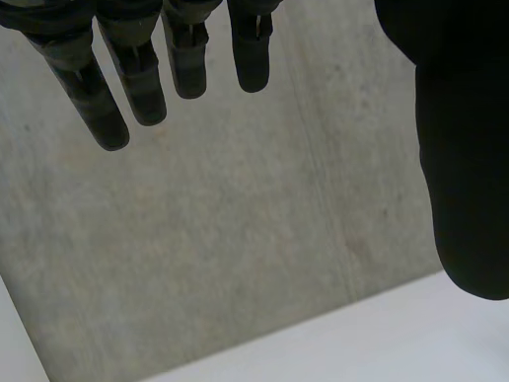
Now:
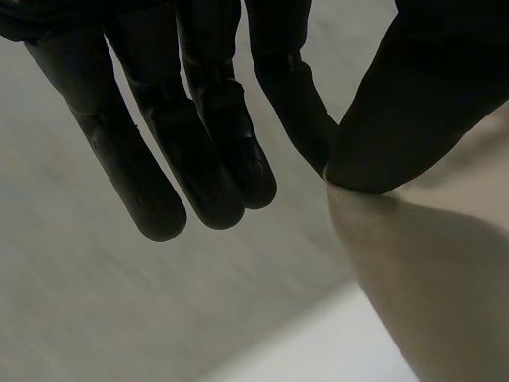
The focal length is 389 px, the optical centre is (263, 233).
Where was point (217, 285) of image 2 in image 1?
[259, 261]
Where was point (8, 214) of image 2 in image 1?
[104, 159]
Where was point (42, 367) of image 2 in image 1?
[99, 293]
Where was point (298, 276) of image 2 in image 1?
[327, 271]
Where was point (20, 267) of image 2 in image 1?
[103, 205]
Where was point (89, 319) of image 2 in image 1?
[147, 263]
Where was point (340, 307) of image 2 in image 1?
[356, 305]
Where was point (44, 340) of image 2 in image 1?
[106, 271]
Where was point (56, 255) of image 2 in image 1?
[135, 202]
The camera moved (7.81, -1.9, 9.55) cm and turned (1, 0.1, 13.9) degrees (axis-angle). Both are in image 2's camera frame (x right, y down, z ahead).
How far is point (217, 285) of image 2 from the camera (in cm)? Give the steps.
Match in image 1: (259, 261)
Lens distortion: small
Corrected for the turn = (259, 261) rotated by (-1, -0.1, -13.9) degrees = (266, 268)
Disparity in x = 266 - 217 = 49 px
Pixels from centre = 266 - 263 = 3 px
Depth = (focal length · move right - pixels from centre · move ahead) / disparity = (389 · 7.81 - 3 · 9.55) / 49 = (3038.09 - 28.65) / 49 = 3009.44 / 49 = 61.4 cm
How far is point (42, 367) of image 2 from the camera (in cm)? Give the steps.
Match in image 1: (99, 293)
Lens distortion: small
Corrected for the turn = (99, 293) rotated by (-1, -0.1, -13.9) degrees = (118, 338)
Disparity in x = 118 - 42 = 76 px
Pixels from centre = 118 - 263 = -145 px
Depth = (focal length · move right - pixels from centre · move ahead) / disparity = (389 · 7.81 - (-145) · 9.55) / 76 = (3038.09 - (-1384.75)) / 76 = 4422.84 / 76 = 58.2 cm
